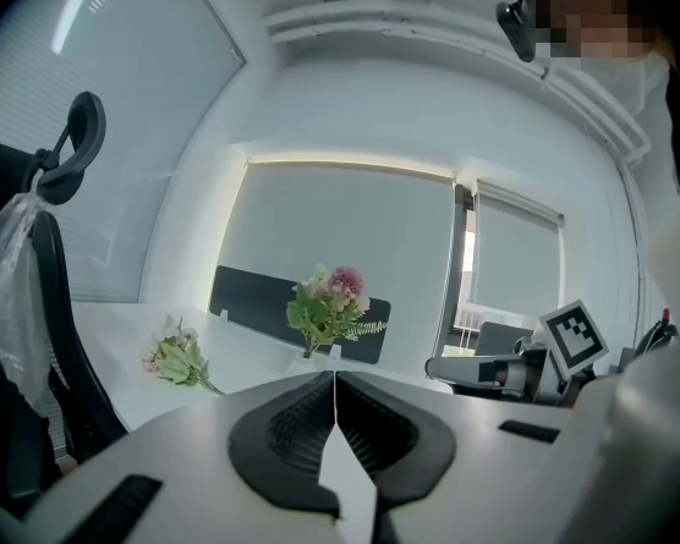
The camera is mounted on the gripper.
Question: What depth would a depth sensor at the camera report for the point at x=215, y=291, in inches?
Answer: Approx. 29.2 inches

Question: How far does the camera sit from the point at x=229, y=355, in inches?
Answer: Approx. 17.4 inches

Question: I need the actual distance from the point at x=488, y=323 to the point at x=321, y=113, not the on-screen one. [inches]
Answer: Approx. 49.9 inches

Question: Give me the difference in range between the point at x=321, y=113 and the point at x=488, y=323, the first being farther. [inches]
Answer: Approx. 12.0 inches

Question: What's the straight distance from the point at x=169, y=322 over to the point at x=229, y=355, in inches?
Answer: Approx. 8.0 inches

